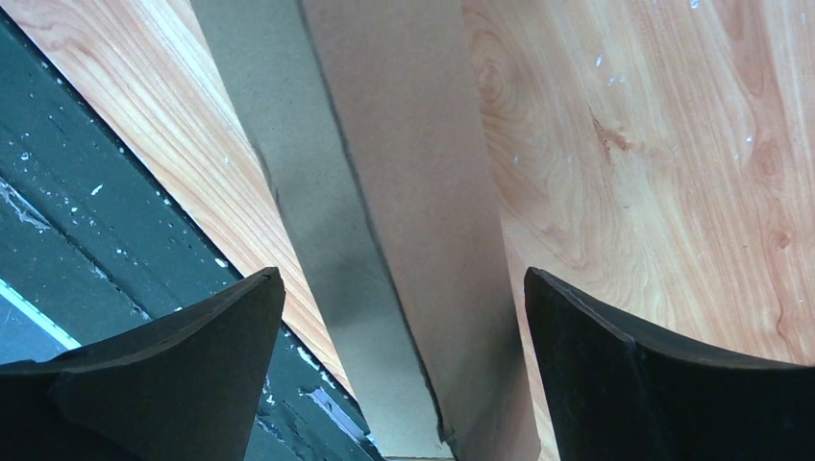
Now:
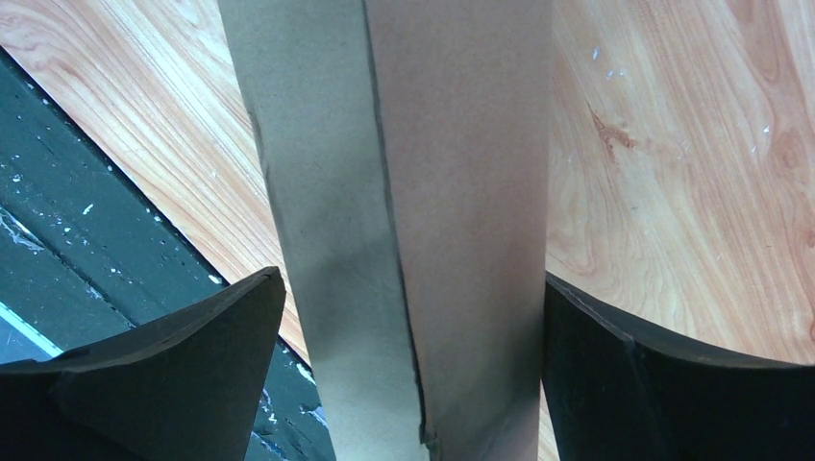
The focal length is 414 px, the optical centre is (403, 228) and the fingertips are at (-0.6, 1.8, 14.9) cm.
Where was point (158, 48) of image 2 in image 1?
[177, 34]
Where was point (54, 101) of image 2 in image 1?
[67, 80]
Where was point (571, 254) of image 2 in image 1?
[566, 248]
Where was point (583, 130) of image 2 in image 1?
[584, 132]
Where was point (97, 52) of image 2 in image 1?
[115, 34]
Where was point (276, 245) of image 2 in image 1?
[284, 232]
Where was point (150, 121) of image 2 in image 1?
[165, 105]
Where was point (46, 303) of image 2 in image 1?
[49, 282]
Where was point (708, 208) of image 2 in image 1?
[693, 210]
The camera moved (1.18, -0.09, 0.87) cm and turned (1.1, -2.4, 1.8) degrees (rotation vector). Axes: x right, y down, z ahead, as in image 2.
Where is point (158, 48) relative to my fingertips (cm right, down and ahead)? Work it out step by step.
Same point in image 1: (177, 34)
Lens distortion: small
Without the rotation = (177, 34) rotated by (-1.1, 2.4, -1.8) degrees = (195, 54)
Parallax in x = 195 - 158 = 37 px
Pixels from centre = 195 - 403 = -208 px
Depth = (focal length * move right - pixels from centre * move ahead) / parallax = (414 * 1.18 - (-208) * 0.87) / 37 = (488.52 - (-180.96)) / 37 = 669.48 / 37 = 18.1 cm
Right of the camera: about -10.9 cm
Down from the camera: about -8.0 cm
From the fingertips = (right, down, depth) - fingertips = (-10.9, -8.0, 18.1) - (-0.6, 1.8, 14.9) = (-10.3, -9.8, 3.2) cm
Is that point where the fingertips would close? no
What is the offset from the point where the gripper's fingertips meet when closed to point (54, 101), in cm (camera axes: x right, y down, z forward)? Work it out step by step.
Same point in image 1: (67, 80)
Lens distortion: small
Without the rotation = (67, 80) rotated by (-1.1, 2.4, -1.8) degrees = (93, 103)
Parallax in x = 93 - 54 = 39 px
Pixels from centre = 93 - 403 = -310 px
Depth = (focal length * move right - pixels from centre * move ahead) / parallax = (414 * 1.18 - (-310) * 0.87) / 39 = (488.52 - (-269.7)) / 39 = 758.22 / 39 = 19.4 cm
Right of the camera: about -16.6 cm
Down from the camera: about -6.1 cm
From the fingertips = (right, down, depth) - fingertips = (-16.6, -6.1, 19.4) - (-0.6, 1.8, 14.9) = (-16.0, -7.9, 4.5) cm
Is that point where the fingertips would close? no
